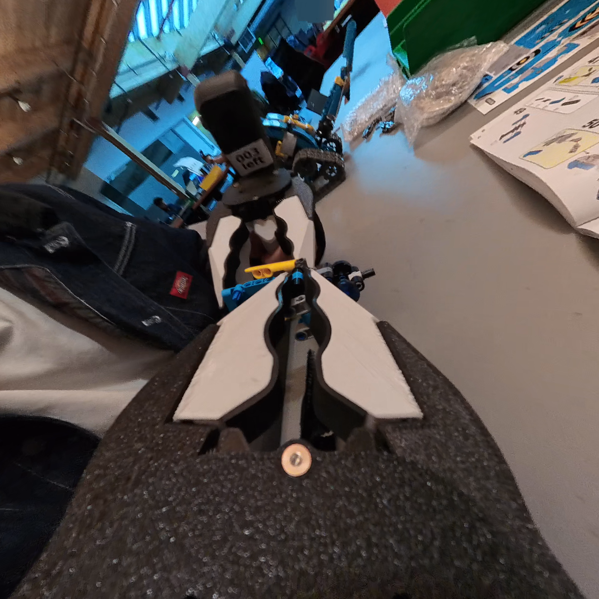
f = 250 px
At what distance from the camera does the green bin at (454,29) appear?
34.8 cm.
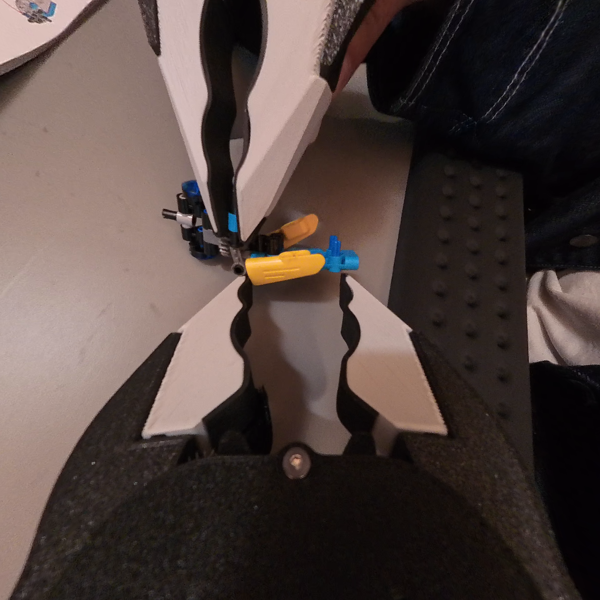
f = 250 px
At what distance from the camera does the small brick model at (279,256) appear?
12.2 cm.
